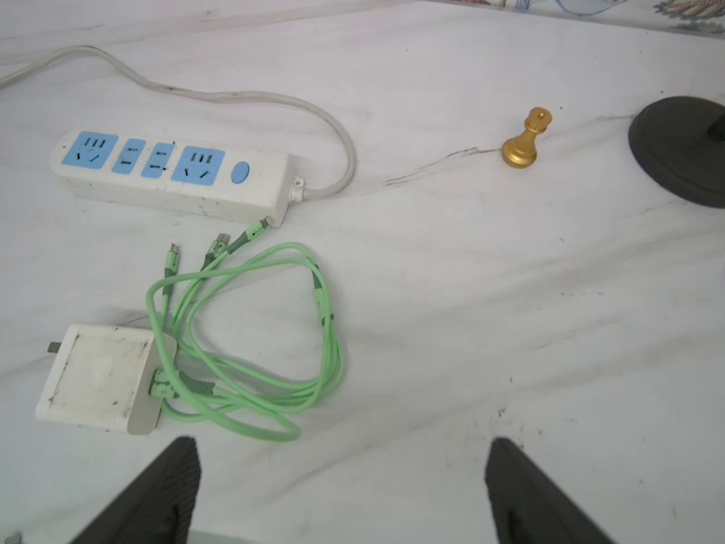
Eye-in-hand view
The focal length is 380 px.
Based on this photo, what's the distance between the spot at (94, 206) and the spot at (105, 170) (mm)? Close to 35 millimeters.
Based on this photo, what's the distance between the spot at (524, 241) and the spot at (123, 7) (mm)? Close to 500 millimeters.
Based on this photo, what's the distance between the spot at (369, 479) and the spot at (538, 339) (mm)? Close to 148 millimeters.
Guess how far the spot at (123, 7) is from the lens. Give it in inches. 16.2 inches from the camera.
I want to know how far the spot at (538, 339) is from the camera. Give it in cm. 27.7 centimeters from the camera.
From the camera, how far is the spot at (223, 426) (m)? Roughly 0.229 meters from the viewpoint.
